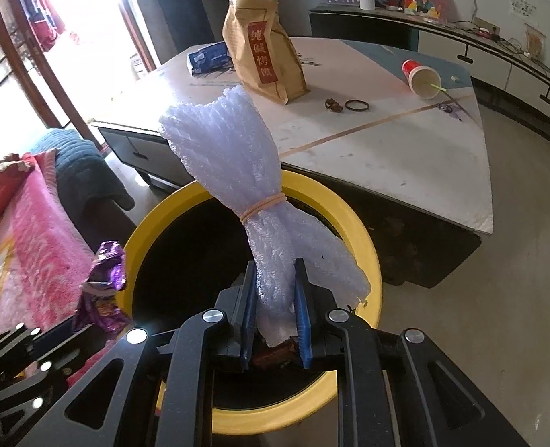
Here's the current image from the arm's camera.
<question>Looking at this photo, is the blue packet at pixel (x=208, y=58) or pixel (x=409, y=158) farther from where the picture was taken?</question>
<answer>blue packet at pixel (x=208, y=58)</answer>
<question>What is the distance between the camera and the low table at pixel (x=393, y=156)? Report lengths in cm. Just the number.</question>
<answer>36.6</answer>
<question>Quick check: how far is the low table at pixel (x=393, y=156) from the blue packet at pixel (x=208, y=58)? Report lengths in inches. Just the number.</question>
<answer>28.1</answer>
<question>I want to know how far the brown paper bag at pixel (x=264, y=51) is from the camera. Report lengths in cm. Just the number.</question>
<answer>40.4</answer>
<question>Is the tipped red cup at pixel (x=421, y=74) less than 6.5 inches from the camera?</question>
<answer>no</answer>
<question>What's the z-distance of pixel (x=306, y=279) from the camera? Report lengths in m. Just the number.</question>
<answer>0.101</answer>
